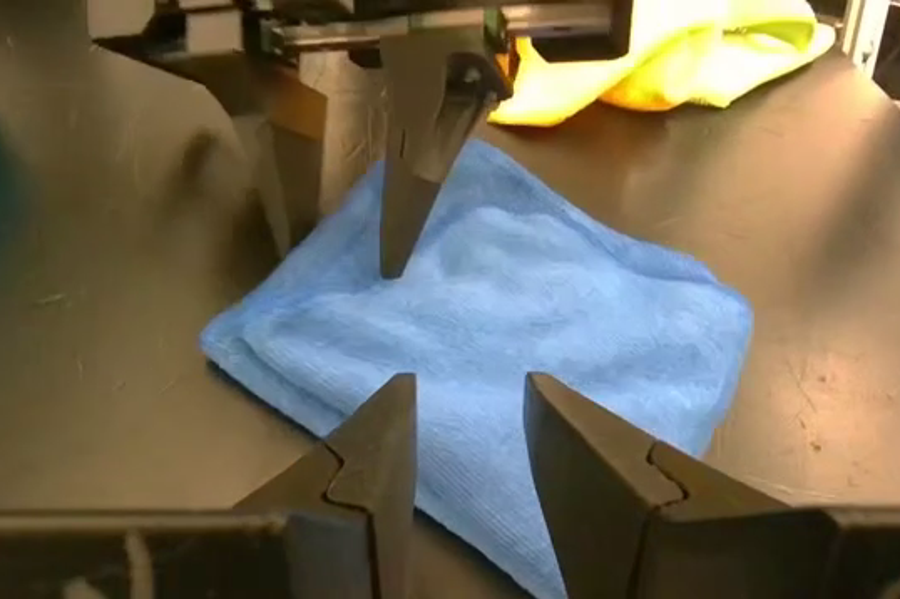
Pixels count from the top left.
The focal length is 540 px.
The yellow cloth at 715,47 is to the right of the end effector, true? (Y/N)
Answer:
Y
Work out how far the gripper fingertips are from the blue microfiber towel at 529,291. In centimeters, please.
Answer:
10.7 cm
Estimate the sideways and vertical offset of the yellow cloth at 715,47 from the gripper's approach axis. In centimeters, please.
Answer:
15.9 cm to the right; 9.1 cm up
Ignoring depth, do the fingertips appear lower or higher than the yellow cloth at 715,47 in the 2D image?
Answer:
lower
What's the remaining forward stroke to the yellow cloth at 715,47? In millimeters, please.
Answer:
251 mm
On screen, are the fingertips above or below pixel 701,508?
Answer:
above
